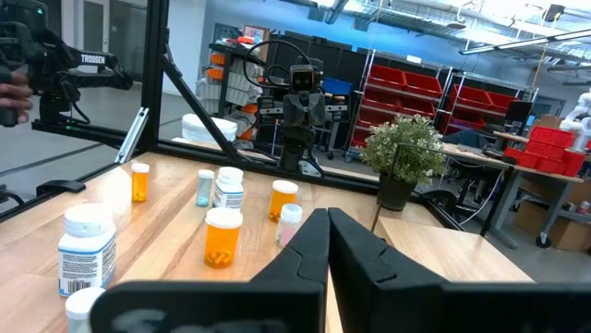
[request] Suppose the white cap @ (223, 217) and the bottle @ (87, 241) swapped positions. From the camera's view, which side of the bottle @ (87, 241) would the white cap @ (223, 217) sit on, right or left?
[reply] left
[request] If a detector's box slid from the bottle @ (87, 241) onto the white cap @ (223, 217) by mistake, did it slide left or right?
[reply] right
